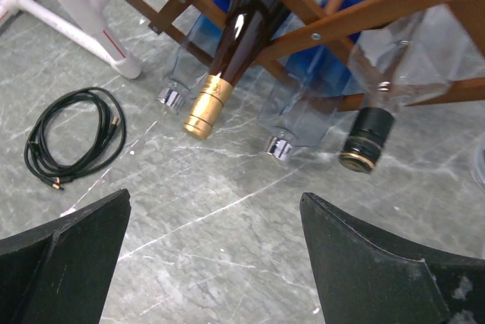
### Horizontal alignment with the dark bottle seen at [256, 16] requires moving which way, left or right?
1) right
2) left
1

### Is the gripper going to be short of the dark bottle seen at [256, 16] even after moving 33 cm in the direction it points?
1) No
2) Yes
1

### How far must the fingertips go to be at the wine rack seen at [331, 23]?
1) 9.2 cm
2) 19.2 cm
2

